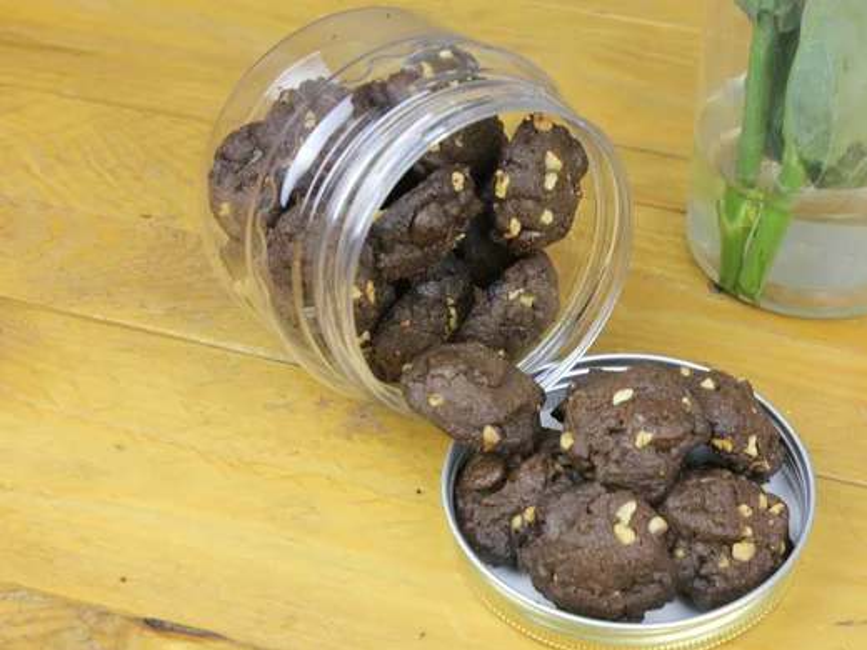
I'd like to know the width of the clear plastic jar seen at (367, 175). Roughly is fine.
0.09 m

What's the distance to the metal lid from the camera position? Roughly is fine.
0.49 m

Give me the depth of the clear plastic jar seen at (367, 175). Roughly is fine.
0.50 m

